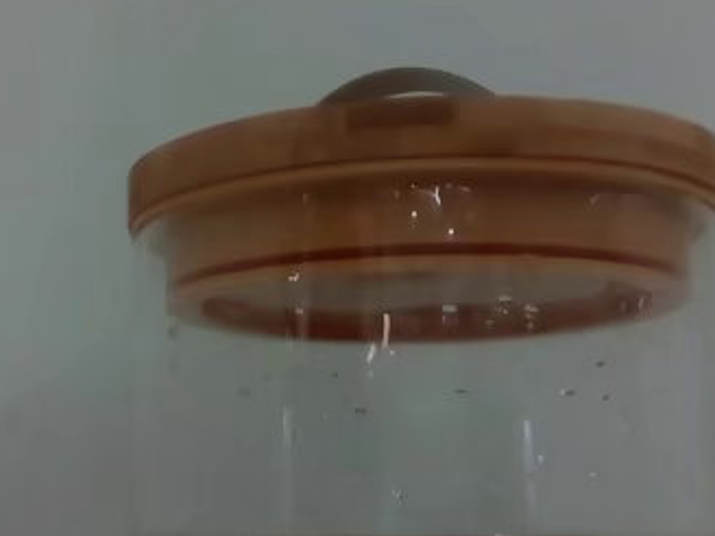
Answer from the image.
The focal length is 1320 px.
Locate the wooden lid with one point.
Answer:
430,177
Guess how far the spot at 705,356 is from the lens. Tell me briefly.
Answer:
It's roughly 55.0 centimeters from the lens.
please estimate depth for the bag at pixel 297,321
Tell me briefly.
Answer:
I don't see any bag in this image.
